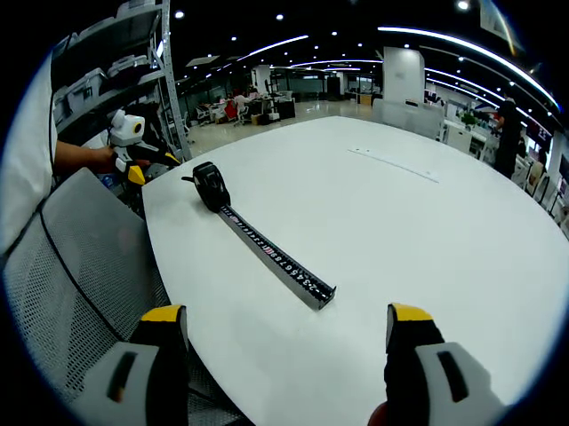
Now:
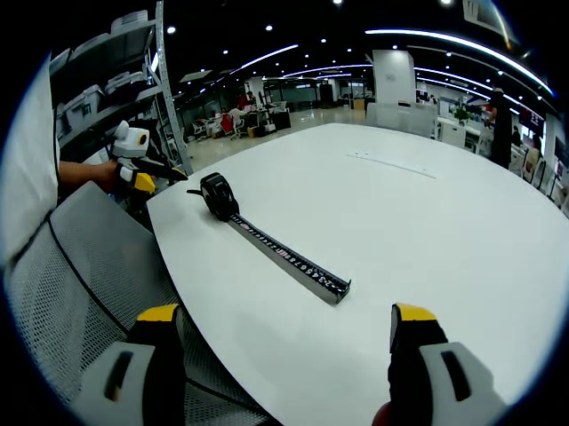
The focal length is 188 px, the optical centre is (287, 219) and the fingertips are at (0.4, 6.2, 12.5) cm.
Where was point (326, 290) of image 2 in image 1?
[310, 295]
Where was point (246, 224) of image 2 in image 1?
[236, 216]
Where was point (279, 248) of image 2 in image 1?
[266, 244]
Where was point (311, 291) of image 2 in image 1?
[295, 294]
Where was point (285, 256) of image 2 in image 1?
[271, 254]
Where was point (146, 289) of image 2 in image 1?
[132, 281]
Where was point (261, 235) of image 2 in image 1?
[250, 229]
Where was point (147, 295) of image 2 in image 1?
[133, 286]
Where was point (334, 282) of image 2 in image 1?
[318, 286]
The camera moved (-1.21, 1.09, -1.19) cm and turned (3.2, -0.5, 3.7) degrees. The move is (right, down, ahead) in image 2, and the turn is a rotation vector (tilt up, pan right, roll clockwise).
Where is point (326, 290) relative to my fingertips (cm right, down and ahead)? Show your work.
In image 1: (310, 295)
Lens distortion: small
Without the rotation = (310, 295) rotated by (-3.2, 0.5, -3.7) degrees = (318, 306)
Disparity in y = 306 - 290 = 16 px
Pixels from centre = 306 - 219 = 87 px
Depth = (focal length * move down - pixels from centre * move ahead) / disparity = (188 * 1.09 - 87 * (-1.19)) / 16 = (204.92 - (-103.53)) / 16 = 308.45 / 16 = 19.3 cm
Right of the camera ≈ 4.2 cm
Down from the camera ≈ 7.8 cm
From the fingertips = (right, down, depth) - fingertips = (4.2, 7.8, 19.3) - (0.4, 6.2, 12.5) = (3.8, 1.6, 6.8) cm
Would closing now pinch that exact spot? no
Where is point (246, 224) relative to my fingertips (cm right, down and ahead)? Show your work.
In image 1: (236, 216)
Lens distortion: small
Without the rotation = (236, 216) rotated by (-3.2, 0.5, -3.7) degrees = (238, 230)
Disparity in x = 238 - 246 = -8 px, too small to triangulate
Estimated depth ≈ 32.5 cm
Right of the camera = (x - centre x) * depth / focal length = (246 - 287) * 32.5 / 188 = -7.1 cm
Down from the camera = (y - centre y) * depth / focal length = (224 - 219) * 32.5 / 188 = 0.9 cm
From the fingertips = (right, down, depth) - fingertips = (-7.1, 0.9, 32.5) - (0.4, 6.2, 12.5) = (-7.5, -5.3, 20.0) cm
Would closing now pinch that exact spot? no
